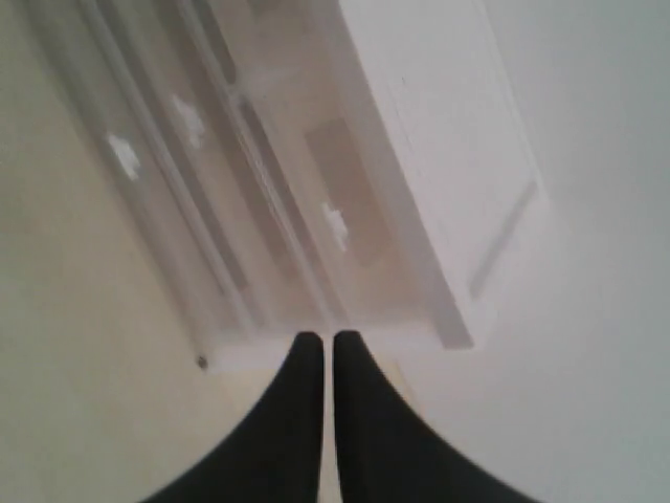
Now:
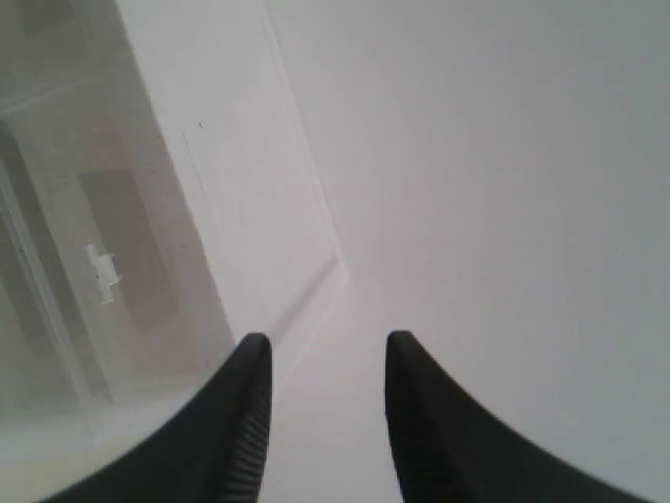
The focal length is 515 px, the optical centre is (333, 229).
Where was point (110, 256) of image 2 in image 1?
[339, 211]
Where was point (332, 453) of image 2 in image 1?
[533, 364]
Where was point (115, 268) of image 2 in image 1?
[344, 221]
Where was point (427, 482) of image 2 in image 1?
on the gripper
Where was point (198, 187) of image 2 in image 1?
[409, 150]
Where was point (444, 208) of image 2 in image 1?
[667, 123]
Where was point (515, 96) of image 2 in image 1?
out of view
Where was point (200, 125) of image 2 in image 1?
[406, 88]
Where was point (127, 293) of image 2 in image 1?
[355, 242]
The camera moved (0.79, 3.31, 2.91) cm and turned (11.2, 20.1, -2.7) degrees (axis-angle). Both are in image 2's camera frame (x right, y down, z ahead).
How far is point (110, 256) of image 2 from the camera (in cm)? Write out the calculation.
In image 1: (339, 211)
Lens distortion: small
Without the rotation = (339, 211) rotated by (-11.2, -20.1, 2.7) degrees = (148, 311)
Disparity in y = 311 - 256 = 55 px
Pixels from centre = 311 - 229 = 82 px
Depth = (focal length * move down - pixels from centre * move ahead) / disparity = (515 * 3.31 - 82 * 2.91) / 55 = (1704.65 - 238.62) / 55 = 1466.03 / 55 = 26.7 cm
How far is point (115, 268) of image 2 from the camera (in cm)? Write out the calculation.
In image 1: (344, 221)
Lens distortion: small
Without the rotation = (344, 221) rotated by (-11.2, -20.1, 2.7) degrees = (153, 322)
Disparity in y = 322 - 268 = 54 px
Pixels from centre = 322 - 229 = 93 px
Depth = (focal length * move down - pixels from centre * move ahead) / disparity = (515 * 3.31 - 93 * 2.91) / 54 = (1704.65 - 270.63) / 54 = 1434.02 / 54 = 26.6 cm
